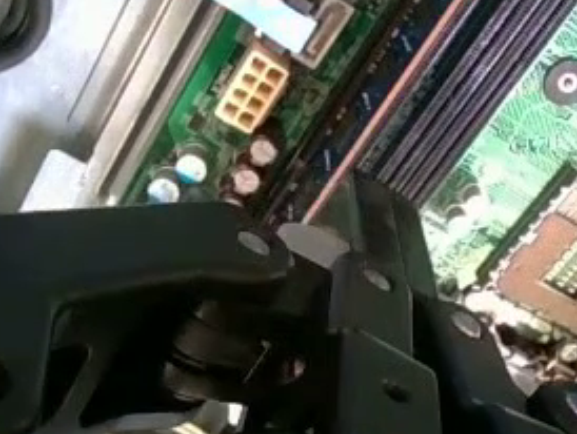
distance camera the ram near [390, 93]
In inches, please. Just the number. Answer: 6.7
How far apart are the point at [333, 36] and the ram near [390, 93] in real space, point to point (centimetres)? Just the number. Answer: 2.9
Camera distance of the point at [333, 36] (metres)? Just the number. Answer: 0.193
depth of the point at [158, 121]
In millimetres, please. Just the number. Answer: 221
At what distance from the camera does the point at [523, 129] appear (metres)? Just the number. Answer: 0.213
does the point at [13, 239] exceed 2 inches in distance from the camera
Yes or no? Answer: yes
